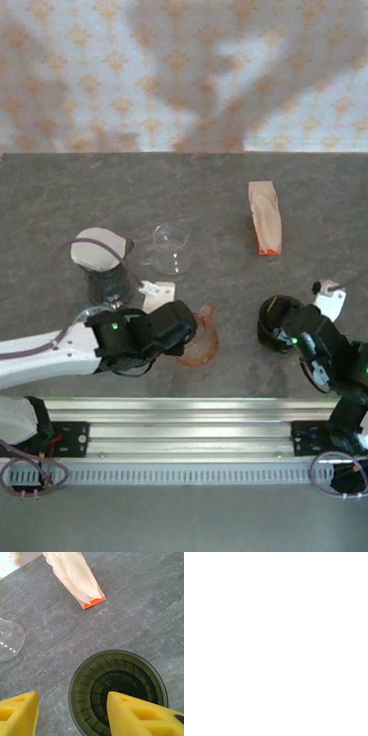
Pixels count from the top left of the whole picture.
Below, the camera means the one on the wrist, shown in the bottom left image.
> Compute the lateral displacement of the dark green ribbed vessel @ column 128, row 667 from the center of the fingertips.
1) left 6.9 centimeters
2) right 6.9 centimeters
2) right 6.9 centimeters
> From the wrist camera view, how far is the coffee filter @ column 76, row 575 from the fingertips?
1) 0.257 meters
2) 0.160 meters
1) 0.257 meters
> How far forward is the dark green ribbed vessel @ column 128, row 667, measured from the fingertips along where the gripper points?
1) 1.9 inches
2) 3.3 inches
2) 3.3 inches
